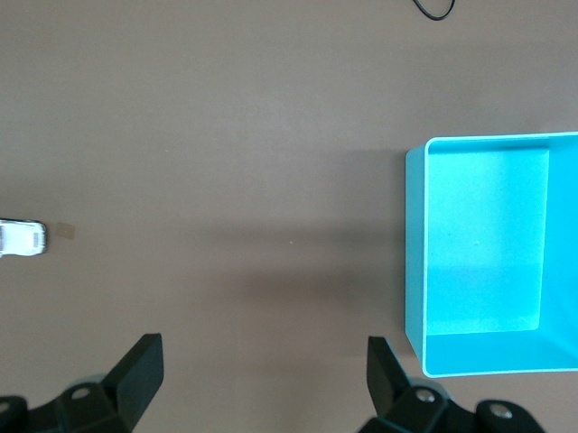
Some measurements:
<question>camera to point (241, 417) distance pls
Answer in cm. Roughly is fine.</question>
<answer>58 centimetres</answer>
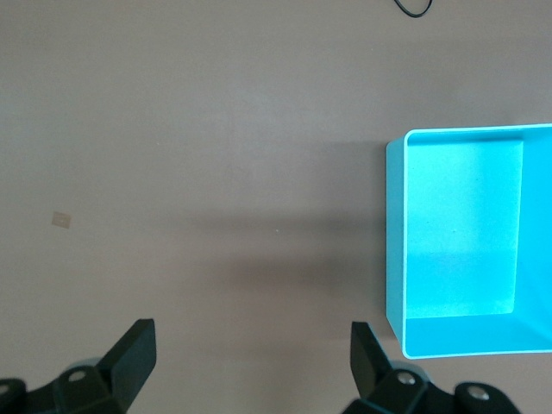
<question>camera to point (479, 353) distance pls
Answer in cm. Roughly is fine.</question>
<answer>47 centimetres</answer>
